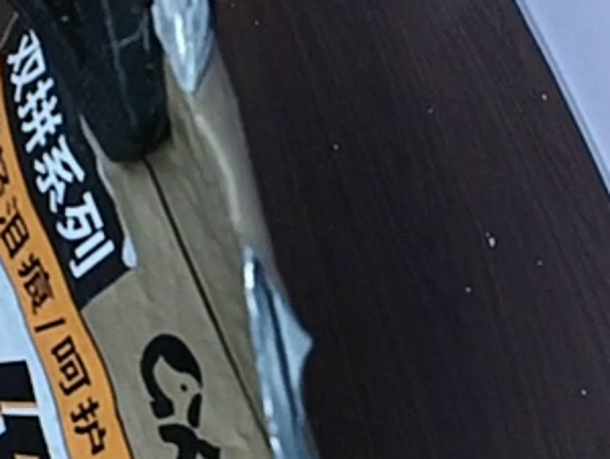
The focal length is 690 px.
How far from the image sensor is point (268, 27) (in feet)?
1.833

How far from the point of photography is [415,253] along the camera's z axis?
1.627ft

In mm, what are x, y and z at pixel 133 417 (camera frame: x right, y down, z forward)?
(-29, 31, 112)

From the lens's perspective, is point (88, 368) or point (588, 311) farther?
point (588, 311)

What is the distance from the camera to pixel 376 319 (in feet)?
1.495

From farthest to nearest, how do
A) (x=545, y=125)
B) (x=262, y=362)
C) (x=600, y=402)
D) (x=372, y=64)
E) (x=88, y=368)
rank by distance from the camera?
(x=545, y=125) > (x=372, y=64) > (x=600, y=402) > (x=88, y=368) > (x=262, y=362)

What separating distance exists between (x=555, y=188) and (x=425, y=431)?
0.283 meters

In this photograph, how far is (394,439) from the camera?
41.6 cm

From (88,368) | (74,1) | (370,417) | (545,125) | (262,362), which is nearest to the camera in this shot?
(262,362)

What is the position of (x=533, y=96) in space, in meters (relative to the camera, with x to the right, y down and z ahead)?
(0.225, -0.134, 0.656)

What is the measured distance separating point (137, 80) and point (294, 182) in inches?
15.56

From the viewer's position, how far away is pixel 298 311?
43.7 centimetres

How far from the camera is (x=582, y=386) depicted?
0.497 metres

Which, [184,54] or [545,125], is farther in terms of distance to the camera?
[545,125]

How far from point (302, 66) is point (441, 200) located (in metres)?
0.154

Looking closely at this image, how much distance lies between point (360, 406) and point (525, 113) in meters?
0.358

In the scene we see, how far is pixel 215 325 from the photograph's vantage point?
9.7 centimetres

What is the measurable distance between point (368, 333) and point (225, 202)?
37.2cm

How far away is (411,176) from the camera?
534 mm

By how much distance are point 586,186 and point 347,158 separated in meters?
0.254

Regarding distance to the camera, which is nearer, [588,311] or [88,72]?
[88,72]

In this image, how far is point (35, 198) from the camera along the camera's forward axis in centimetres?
12.5

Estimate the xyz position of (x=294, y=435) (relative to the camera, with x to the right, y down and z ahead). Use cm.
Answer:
(-0.1, 2.3, 7.7)
